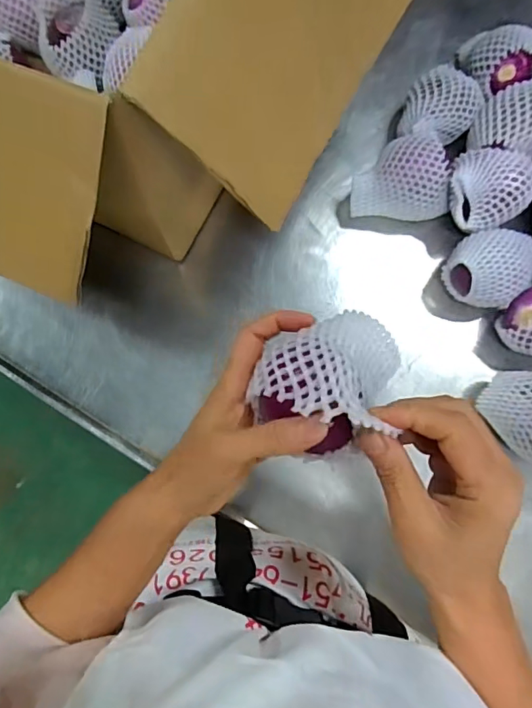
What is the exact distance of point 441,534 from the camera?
25.9cm

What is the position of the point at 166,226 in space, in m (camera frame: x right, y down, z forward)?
(-0.103, -0.128, 0.499)

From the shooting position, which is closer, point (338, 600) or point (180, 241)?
point (338, 600)

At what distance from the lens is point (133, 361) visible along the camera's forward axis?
55.5cm

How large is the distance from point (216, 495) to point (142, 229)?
321 millimetres

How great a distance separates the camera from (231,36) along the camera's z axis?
0.351 metres

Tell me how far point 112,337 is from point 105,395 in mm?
68

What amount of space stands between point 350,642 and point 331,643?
0.018 metres

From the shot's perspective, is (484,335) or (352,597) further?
(484,335)

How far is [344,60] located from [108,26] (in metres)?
0.288

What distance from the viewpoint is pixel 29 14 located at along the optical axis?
528 millimetres

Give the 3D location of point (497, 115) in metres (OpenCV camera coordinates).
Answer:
(0.226, -0.237, 0.548)

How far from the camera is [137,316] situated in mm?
561

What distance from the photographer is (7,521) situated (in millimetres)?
1296

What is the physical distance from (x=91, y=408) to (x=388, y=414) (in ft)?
1.266

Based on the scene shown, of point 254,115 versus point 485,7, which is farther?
point 485,7

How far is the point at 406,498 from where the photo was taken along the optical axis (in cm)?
26.3

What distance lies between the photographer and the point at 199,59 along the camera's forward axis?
0.339 metres

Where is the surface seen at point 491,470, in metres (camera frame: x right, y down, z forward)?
(0.107, 0.058, 0.255)

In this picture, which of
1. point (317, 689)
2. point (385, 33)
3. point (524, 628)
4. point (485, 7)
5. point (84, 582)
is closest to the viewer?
point (317, 689)

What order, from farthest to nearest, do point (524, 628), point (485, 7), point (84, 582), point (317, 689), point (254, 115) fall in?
point (485, 7), point (524, 628), point (254, 115), point (84, 582), point (317, 689)

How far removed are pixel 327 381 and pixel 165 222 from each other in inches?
11.71

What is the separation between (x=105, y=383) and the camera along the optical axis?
0.550 metres
